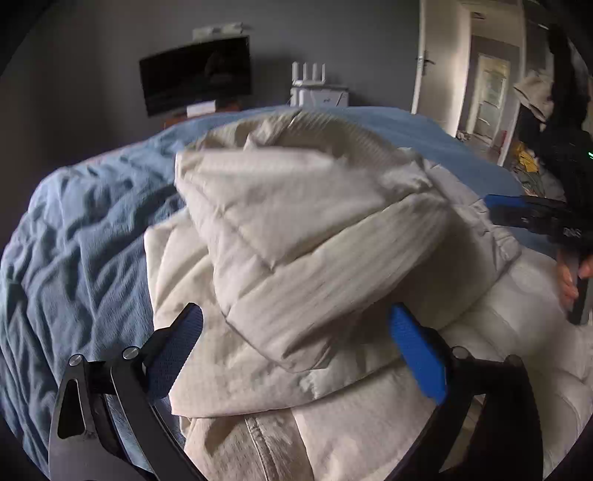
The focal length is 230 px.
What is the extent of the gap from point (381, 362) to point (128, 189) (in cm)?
48.9

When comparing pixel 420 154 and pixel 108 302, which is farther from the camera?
pixel 420 154

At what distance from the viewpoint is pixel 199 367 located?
138mm

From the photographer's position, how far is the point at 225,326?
157 mm

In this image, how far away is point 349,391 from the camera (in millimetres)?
139

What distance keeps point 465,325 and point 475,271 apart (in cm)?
5.9

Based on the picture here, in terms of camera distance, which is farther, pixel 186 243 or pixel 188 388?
pixel 186 243

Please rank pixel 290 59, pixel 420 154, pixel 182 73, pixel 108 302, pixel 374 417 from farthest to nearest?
pixel 290 59 > pixel 182 73 > pixel 420 154 > pixel 108 302 > pixel 374 417

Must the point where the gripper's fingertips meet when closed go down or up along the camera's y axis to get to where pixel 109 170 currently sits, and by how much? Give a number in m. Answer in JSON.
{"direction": "up", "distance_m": 0.222}

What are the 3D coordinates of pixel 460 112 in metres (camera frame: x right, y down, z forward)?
(1.780, -1.420, 1.691)

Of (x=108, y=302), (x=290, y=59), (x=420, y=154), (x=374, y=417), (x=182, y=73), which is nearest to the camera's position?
(x=374, y=417)

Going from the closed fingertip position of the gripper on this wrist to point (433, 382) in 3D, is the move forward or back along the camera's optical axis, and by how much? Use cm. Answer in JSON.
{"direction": "back", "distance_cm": 7.2}

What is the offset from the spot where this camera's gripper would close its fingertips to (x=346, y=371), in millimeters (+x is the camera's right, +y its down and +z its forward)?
(35, 55, 9)

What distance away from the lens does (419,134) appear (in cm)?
58.4

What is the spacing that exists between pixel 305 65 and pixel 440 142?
1.25 m

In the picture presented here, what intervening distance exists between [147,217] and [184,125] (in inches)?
14.42

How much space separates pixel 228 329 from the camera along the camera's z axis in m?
0.15

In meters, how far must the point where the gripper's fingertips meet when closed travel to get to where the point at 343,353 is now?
0.05

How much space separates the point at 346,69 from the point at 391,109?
1.08 metres

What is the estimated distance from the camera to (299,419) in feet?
0.41

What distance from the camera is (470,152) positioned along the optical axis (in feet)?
1.83

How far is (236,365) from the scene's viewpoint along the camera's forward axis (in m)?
0.14

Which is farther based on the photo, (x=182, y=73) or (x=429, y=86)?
(x=429, y=86)

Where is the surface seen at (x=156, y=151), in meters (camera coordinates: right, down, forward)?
(-0.353, -0.232, 0.466)

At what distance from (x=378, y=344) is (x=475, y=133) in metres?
5.18

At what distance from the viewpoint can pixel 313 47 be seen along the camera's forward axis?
3.949 ft

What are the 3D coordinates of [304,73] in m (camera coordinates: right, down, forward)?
(0.062, -1.208, 1.300)
